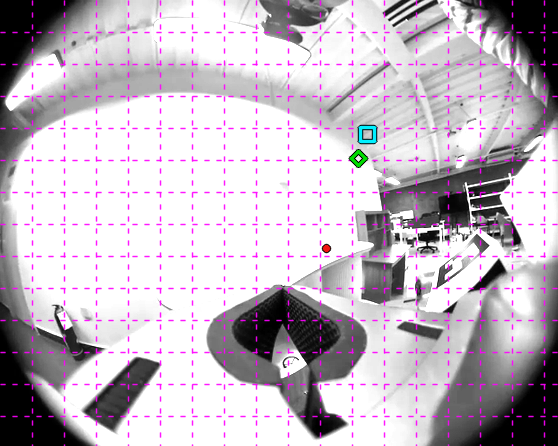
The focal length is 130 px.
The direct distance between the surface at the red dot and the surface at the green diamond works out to 1785 mm.
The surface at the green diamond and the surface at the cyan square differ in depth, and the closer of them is the surface at the green diamond.
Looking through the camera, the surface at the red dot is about 829 mm away.
